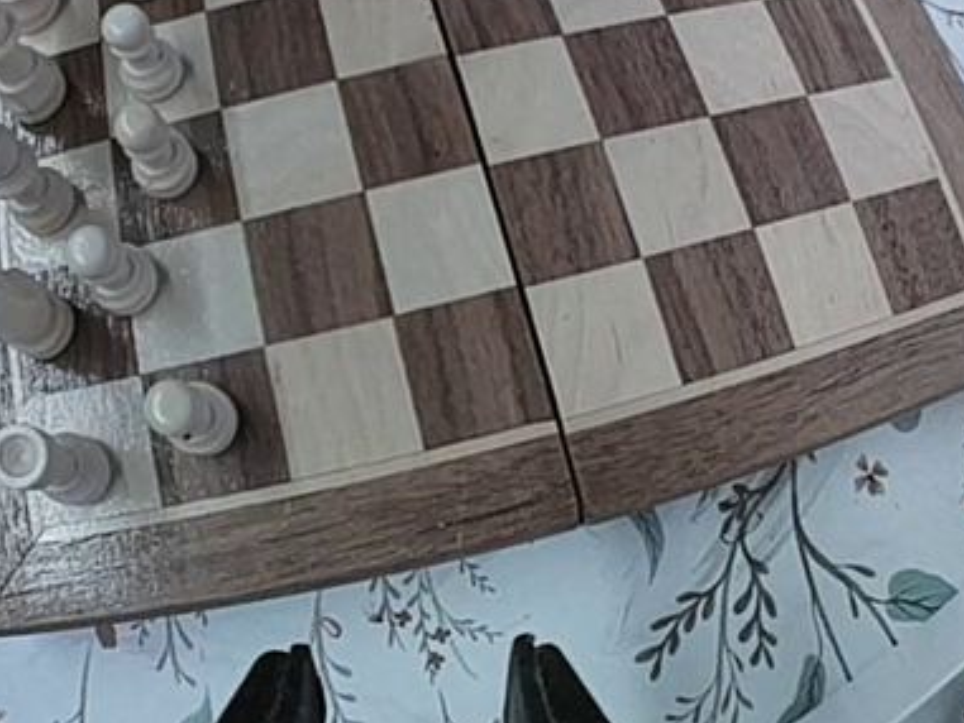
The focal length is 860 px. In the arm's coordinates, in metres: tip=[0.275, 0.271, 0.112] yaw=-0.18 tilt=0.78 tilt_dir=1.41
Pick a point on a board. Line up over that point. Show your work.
Board: pixel (598, 203)
Spot straight below the gripper: (418, 610)
Gap right in the image: about 0.044 m
Gap up in the image: about 0.091 m
Image right, in the arm's axes = (cos(yaw), sin(yaw)) = (cos(-0.18), sin(-0.18)) = (0.984, -0.179)
Image up, in the arm's axes = (-sin(yaw), cos(yaw)) = (0.179, 0.984)
Move = gap right * image right + gap up * image up = 0.044 * (0.984, -0.179) + 0.091 * (0.179, 0.984) = (0.060, 0.082) m
Goal = tip + move = (0.275, 0.271) + (0.060, 0.082) = (0.335, 0.353) m
Distance to move = sqrt(0.060^2 + 0.082^2) = 0.102 m
Lined up to begin with (within 0.02 m)? 0.102 >= 0.02, so no
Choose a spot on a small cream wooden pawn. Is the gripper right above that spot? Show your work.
Small cream wooden pawn: pixel (193, 413)
Spot straight below the gripper: (418, 610)
Gap right in the image: about -0.043 m
Gap up in the image: about 0.042 m
Image right, in the arm's axes = (cos(yaw), sin(yaw)) = (cos(-0.18), sin(-0.18)) = (0.984, -0.179)
Image up, in the arm's axes = (-sin(yaw), cos(yaw)) = (0.179, 0.984)
Move = gap right * image right + gap up * image up = -0.043 * (0.984, -0.179) + 0.042 * (0.179, 0.984) = (-0.035, 0.049) m
Goal = tip + move = (0.275, 0.271) + (-0.035, 0.049) = (0.240, 0.320) m
Distance to move = sqrt((-0.035)^2 + 0.049^2) = 0.060 m
Lined up (within 0.02 m)? 0.060 >= 0.02, so no
